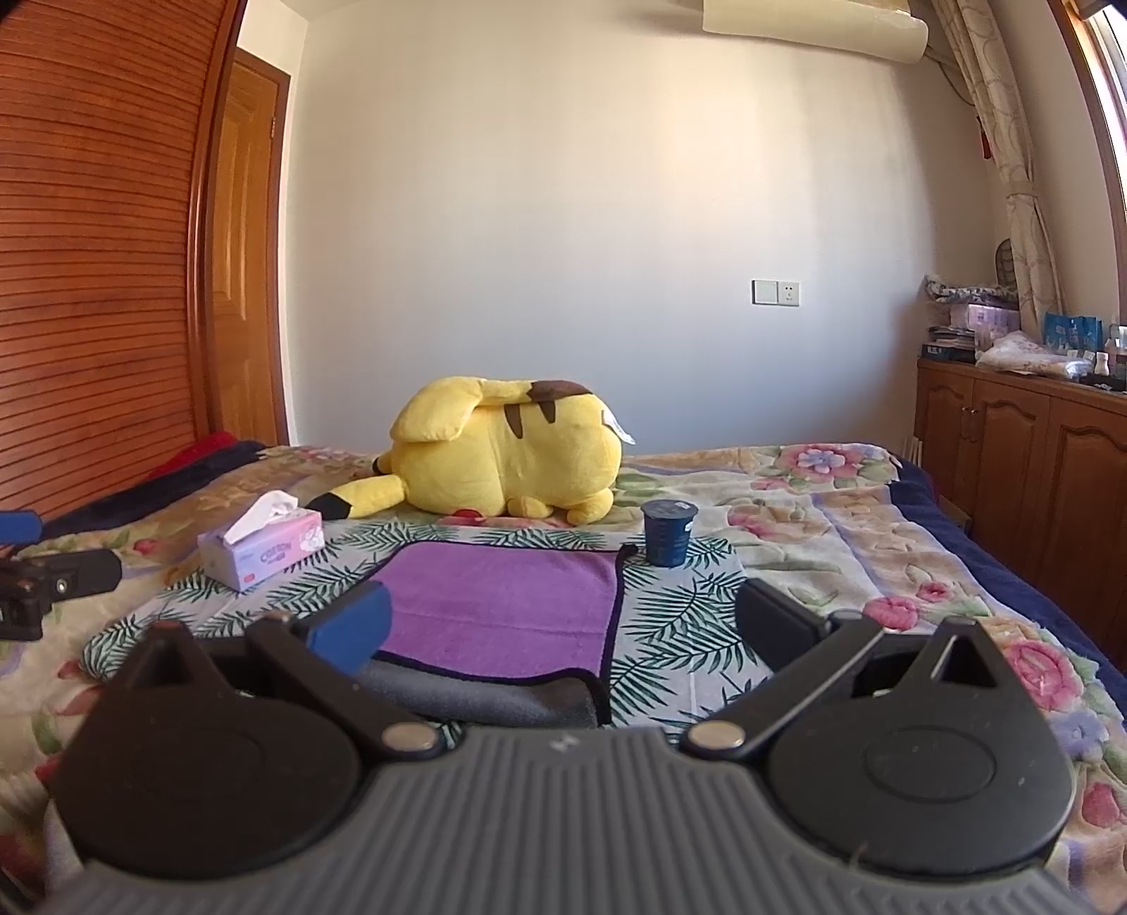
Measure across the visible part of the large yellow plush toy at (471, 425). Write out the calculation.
True size: about 20.6 cm
Endpoints: (470, 508), (473, 378)
Size in the image = sqrt((473 - 470)^2 + (508 - 378)^2) = 130 px
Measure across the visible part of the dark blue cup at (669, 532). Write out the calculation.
True size: about 7.7 cm
Endpoints: (669, 500), (669, 566)
Size in the image = 566 - 500 = 66 px
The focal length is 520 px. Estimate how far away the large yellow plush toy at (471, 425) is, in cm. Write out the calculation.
Distance from the camera = focal length * true size / size in the image = 520 * 20.6 / 130 = 82.4 cm
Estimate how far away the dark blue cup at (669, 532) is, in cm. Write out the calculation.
Distance from the camera = focal length * true size / size in the image = 520 * 7.7 / 66 = 60.7 cm
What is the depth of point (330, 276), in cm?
178.4
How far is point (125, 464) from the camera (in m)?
0.704
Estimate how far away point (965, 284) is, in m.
1.415
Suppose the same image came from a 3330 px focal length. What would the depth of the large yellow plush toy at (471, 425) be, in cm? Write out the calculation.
Distance from the camera = focal length * true size / size in the image = 3330 * 20.6 / 130 = 527.7 cm
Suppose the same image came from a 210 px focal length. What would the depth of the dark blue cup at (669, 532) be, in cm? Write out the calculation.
Distance from the camera = focal length * true size / size in the image = 210 * 7.7 / 66 = 24.5 cm
